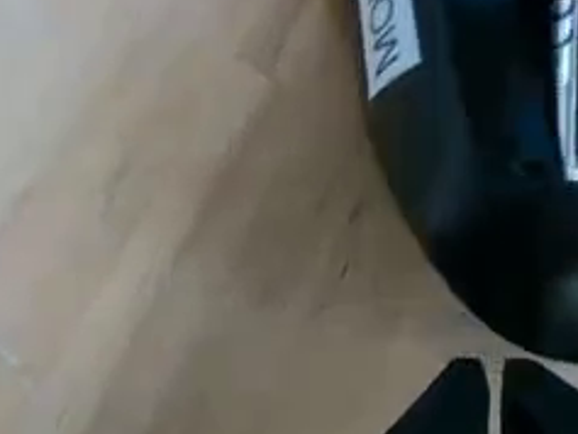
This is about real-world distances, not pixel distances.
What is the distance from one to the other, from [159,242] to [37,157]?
0.070ft

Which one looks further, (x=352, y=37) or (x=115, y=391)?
(x=352, y=37)

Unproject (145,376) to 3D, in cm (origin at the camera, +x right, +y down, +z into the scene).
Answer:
(-2.0, 2.3, 11.5)

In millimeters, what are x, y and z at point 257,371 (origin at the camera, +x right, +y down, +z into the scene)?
(-4, 23, 117)

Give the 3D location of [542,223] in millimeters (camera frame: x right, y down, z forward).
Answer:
(31, 1, 93)

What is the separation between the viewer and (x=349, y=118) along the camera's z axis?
0.131m

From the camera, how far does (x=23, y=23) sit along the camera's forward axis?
126 millimetres

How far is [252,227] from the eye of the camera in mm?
123

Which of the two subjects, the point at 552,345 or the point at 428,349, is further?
the point at 428,349

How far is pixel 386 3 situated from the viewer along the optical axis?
11.3 centimetres

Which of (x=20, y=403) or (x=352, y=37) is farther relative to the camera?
(x=352, y=37)

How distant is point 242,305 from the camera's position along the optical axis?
12.0 cm

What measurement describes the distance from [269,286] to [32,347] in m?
0.034

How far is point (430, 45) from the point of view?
0.343 ft

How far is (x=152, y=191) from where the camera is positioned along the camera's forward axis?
0.401 feet

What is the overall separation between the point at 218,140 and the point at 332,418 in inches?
1.82

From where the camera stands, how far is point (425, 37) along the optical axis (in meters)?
0.105

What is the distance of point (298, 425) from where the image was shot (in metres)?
0.116

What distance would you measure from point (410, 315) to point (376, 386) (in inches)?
0.49

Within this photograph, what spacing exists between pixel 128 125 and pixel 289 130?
25 mm
